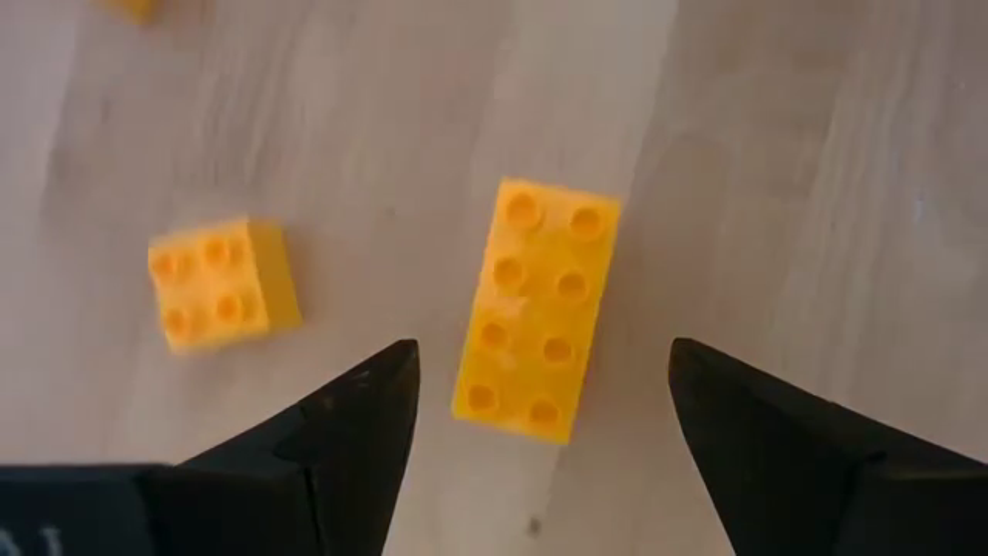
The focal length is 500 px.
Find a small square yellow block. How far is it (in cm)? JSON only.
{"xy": [221, 284], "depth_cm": 15.3}
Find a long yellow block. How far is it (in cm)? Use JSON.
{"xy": [541, 309], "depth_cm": 13.9}
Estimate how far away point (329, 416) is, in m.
0.071
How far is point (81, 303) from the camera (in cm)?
17.9
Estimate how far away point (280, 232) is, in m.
0.167
